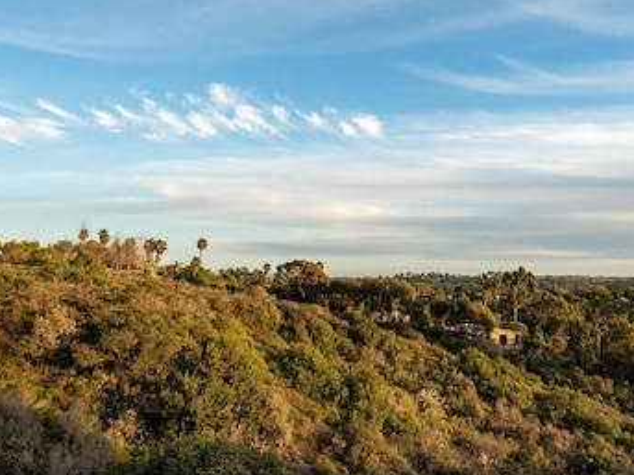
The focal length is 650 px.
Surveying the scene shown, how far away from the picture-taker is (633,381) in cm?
4080

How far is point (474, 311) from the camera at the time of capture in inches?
1897

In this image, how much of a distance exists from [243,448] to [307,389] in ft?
40.1

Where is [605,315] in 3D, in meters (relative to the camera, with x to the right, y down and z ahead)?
(23.49, 6.32, 51.37)

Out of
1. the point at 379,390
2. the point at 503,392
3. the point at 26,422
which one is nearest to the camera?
the point at 26,422

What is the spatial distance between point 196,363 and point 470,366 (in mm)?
16548

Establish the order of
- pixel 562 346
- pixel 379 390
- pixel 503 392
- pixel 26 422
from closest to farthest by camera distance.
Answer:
pixel 26 422 → pixel 379 390 → pixel 503 392 → pixel 562 346

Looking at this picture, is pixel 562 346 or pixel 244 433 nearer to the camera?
pixel 244 433

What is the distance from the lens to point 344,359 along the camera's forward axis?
101 ft

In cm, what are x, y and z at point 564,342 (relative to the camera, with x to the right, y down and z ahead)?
(1788, 757, 4589)

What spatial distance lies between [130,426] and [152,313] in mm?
7058

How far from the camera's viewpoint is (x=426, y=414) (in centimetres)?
2661

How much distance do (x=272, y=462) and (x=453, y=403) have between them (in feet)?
56.2

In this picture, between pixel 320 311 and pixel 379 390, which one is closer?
pixel 379 390

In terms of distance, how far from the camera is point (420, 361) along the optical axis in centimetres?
3303

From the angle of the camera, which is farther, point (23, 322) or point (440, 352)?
point (440, 352)

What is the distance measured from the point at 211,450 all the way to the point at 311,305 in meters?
25.2

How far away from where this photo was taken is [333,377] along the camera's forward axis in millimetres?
26898

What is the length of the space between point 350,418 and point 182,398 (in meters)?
6.74

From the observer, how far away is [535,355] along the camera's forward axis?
43.4m

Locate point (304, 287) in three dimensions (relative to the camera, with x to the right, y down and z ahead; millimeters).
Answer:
(-789, 3551, 47666)

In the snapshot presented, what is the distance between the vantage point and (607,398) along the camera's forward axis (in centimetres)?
3645

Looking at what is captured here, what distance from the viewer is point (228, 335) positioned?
2641 cm
